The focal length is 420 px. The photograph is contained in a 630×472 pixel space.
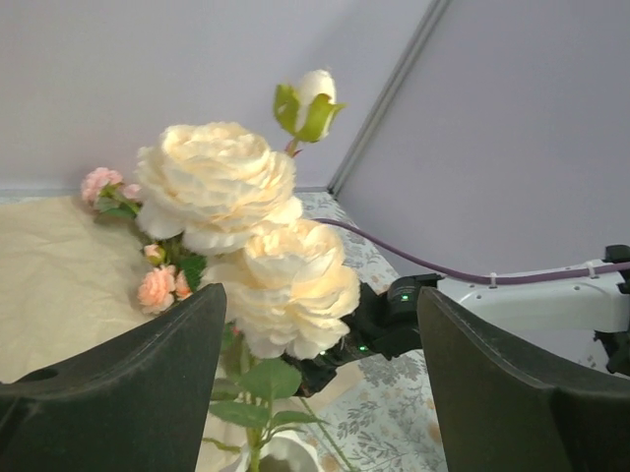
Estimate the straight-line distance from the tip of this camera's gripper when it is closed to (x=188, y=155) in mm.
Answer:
82

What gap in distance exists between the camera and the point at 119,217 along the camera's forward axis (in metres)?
0.76

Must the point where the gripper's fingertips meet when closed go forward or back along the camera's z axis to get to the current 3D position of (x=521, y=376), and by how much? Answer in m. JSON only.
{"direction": "back", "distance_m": 0.076}

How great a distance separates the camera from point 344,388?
686 millimetres

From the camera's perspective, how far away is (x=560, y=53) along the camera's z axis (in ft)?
2.55

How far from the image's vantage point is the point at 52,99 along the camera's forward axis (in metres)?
0.65

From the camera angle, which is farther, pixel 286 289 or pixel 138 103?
pixel 138 103

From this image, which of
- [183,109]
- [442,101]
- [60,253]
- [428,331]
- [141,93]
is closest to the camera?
[428,331]

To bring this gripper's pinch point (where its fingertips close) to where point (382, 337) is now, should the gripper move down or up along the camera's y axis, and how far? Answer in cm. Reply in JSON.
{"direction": "down", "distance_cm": 9.1}

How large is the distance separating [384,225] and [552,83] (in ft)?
1.64

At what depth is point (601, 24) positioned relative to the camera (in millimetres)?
725

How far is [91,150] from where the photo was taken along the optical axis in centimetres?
74.7

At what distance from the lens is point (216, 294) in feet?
0.46

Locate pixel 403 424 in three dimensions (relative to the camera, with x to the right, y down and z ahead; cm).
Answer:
(14.5, 30.9, 68.2)

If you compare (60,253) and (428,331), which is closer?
(428,331)

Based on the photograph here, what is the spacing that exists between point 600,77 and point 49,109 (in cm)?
92.6

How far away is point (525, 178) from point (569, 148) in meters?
0.10

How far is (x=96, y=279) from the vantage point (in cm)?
64.2

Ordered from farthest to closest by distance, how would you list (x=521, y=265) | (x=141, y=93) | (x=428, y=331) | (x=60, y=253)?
(x=521, y=265) > (x=141, y=93) > (x=60, y=253) > (x=428, y=331)

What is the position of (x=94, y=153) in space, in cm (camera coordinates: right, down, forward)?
(-38.7, -14.4, 75.4)

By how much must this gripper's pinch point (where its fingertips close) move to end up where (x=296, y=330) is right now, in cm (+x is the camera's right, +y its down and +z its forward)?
(-1.2, 2.5, 5.1)

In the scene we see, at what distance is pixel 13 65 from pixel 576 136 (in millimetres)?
923

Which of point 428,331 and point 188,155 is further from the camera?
point 188,155

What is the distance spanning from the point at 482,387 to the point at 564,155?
849 mm

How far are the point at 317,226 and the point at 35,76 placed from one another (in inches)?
24.07

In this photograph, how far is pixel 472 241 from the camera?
940mm

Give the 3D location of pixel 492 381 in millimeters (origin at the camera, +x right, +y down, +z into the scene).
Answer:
(36, 29, 82)
